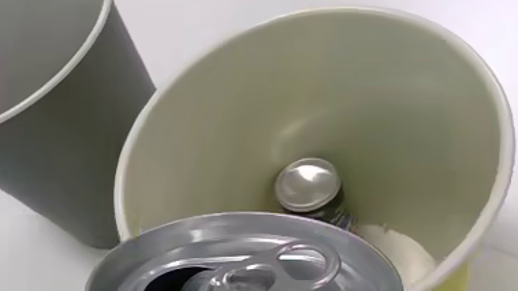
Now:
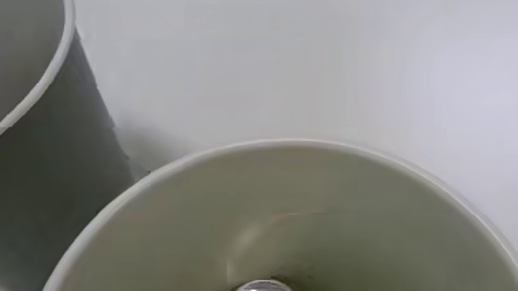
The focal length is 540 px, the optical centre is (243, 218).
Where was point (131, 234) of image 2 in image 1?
[181, 113]
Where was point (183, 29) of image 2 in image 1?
[200, 16]
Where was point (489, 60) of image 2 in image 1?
out of view
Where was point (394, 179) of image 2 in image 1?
[370, 23]
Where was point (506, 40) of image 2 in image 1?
out of view
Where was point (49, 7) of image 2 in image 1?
out of view
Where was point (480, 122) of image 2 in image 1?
[470, 28]
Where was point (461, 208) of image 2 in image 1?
[421, 24]
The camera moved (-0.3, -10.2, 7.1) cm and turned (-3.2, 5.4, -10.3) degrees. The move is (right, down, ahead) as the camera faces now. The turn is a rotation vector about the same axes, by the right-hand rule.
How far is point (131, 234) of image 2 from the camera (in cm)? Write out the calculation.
Match in image 1: (181, 113)
Lens distortion: small
With the camera's turn undone = (181, 113) rotated by (3.2, -5.4, 10.3) degrees = (151, 65)
Shift in y = 65 - 234 = -169 px
Pixels from centre = 65 - 218 = -153 px
Depth = (focal length * move down - pixels from centre * move ahead) / shift = (540 * (-10.2) - (-153) * 7.1) / (-169) = (-5508 - (-1086.3)) / (-169) = -4421.7 / (-169) = 26.2 cm
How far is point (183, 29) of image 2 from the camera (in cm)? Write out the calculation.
Match in image 1: (200, 16)
Lens distortion: small
With the camera's turn undone = (200, 16) rotated by (3.2, -5.4, 10.3) degrees = (188, -30)
Shift in y = -30 - 29 = -59 px
Pixels from centre = -30 - 218 = -248 px
Depth = (focal length * move down - pixels from centre * move ahead) / shift = (540 * (-10.2) - (-248) * 7.1) / (-59) = (-5508 - (-1760.8)) / (-59) = -3747.2 / (-59) = 63.5 cm
